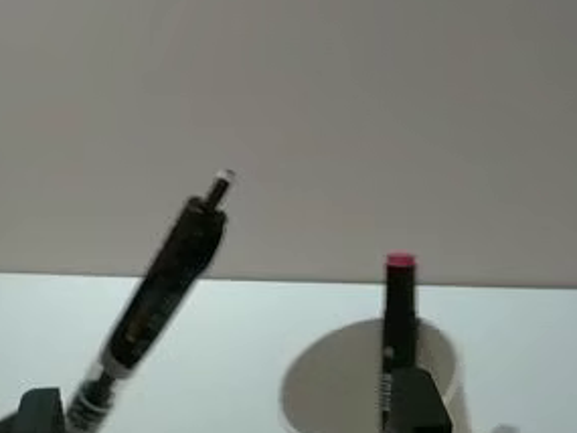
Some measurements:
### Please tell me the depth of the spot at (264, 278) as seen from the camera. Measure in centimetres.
roughly 68.5 cm

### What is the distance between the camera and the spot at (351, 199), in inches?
roughly 23.6 in

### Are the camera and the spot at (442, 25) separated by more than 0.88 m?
no

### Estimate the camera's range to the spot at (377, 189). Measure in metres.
roughly 0.583 m

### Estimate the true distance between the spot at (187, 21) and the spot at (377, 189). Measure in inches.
roughly 7.2 in

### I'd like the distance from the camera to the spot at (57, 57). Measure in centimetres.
roughly 63.1 cm

